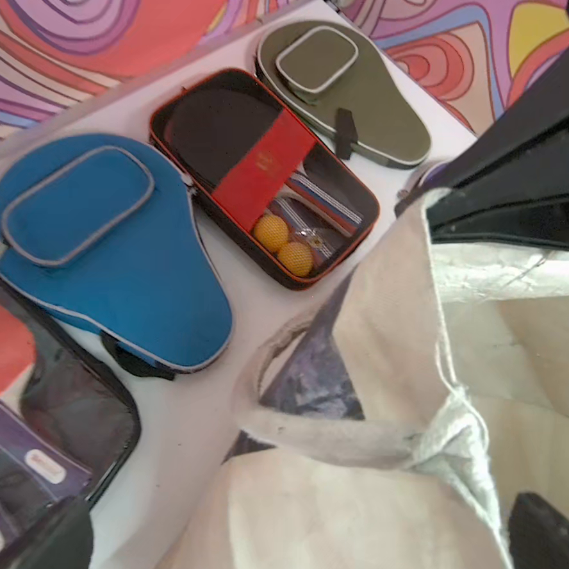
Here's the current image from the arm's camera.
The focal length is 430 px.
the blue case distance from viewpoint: 430 millimeters
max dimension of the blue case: 277 millimeters
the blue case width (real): 191 millimeters
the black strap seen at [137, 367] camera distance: 416 millimeters
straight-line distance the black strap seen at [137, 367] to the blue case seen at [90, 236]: 132 millimeters
